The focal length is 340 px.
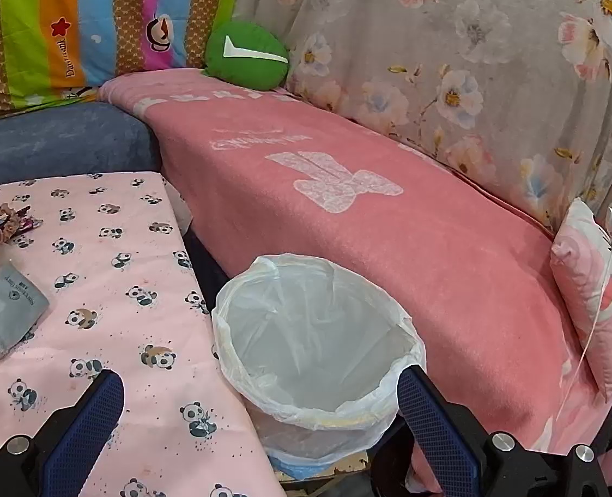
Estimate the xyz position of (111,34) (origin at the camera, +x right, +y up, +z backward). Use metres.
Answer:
(-0.615, 0.750, -0.834)

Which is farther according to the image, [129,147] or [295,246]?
[129,147]

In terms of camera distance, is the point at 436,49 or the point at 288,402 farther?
the point at 436,49

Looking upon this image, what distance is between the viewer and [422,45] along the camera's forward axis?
0.882 metres

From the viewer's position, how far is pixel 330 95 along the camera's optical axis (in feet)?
3.998

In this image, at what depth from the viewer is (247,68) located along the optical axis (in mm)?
1212

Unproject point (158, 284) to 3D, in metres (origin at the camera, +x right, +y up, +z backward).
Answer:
(-0.176, -0.042, -0.377)

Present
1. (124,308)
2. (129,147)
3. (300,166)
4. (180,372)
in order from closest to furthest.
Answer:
1. (180,372)
2. (124,308)
3. (300,166)
4. (129,147)

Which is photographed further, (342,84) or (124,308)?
(342,84)

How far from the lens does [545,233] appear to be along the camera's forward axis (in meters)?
0.832

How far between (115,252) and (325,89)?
3.545 feet

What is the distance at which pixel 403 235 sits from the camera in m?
0.571

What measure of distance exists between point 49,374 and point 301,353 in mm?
399

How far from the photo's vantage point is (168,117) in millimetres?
775

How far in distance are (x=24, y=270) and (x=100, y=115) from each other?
0.734 m

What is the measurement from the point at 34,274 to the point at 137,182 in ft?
0.933

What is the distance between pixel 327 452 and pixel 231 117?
80.4 cm

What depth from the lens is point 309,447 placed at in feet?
1.007

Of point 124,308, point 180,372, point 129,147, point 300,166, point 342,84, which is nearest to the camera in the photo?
point 180,372

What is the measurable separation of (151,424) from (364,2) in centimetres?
126.0

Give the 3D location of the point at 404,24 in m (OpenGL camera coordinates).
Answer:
(0.337, 0.721, -0.884)

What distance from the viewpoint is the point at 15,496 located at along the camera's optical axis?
0.035 m

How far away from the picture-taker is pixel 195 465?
22.6cm
